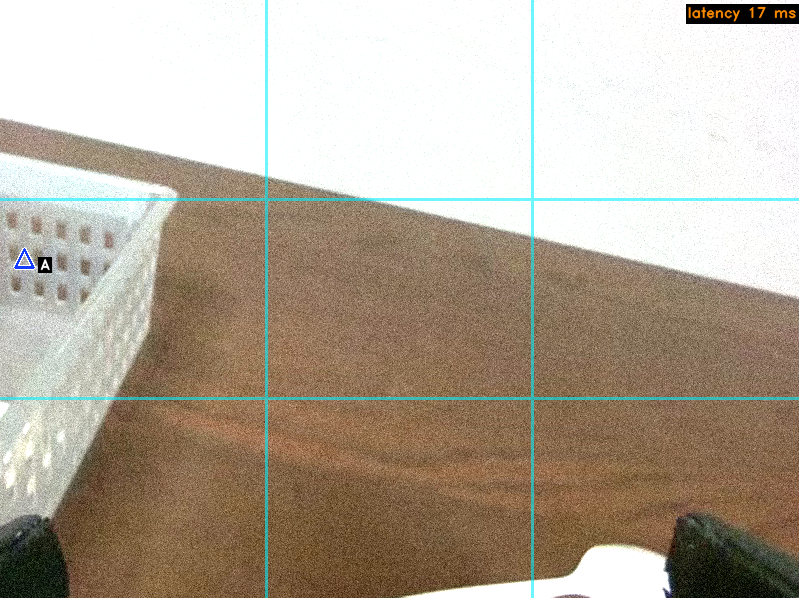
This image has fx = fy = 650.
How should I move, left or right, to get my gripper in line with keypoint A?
left
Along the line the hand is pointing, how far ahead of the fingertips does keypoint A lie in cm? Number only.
27.4
